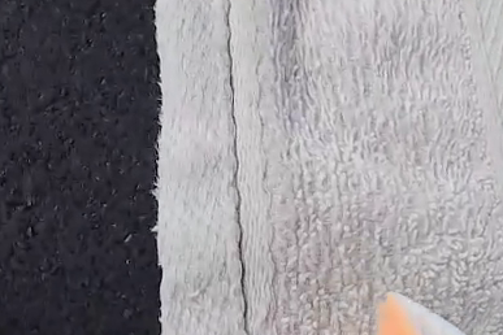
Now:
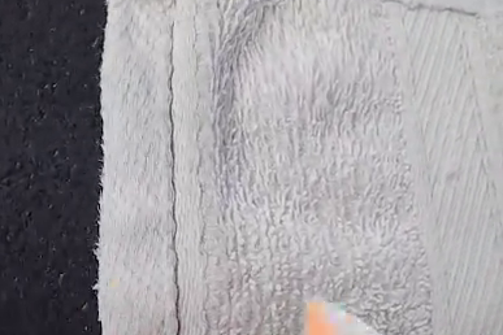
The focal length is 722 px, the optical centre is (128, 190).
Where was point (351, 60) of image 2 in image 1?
[416, 1]
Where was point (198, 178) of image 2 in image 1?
[258, 111]
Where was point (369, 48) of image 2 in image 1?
out of view
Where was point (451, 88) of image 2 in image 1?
out of view
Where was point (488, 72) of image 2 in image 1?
out of view
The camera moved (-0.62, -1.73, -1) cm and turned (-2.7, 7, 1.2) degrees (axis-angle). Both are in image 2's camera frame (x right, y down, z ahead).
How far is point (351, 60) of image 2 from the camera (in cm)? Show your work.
In image 1: (416, 1)
Lens distortion: too large to triangulate
Estimated depth ≈ 14.1 cm
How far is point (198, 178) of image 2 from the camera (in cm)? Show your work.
In image 1: (258, 111)
Lens distortion: small
Without the rotation = (258, 111) rotated by (2.7, -7, -1.2) degrees = (167, 76)
Parallax in y = 76 − 178 = -102 px
Pixels from centre = 76 − 190 = -114 px
Depth = (focal length × move down − pixels from centre × move ahead) ÷ parallax = (722 × (-1.73) − (-114) × (-1)) ÷ (-102) = (-1249.06 − 114) ÷ (-102) = -1363.06 ÷ (-102) = 13.4 cm
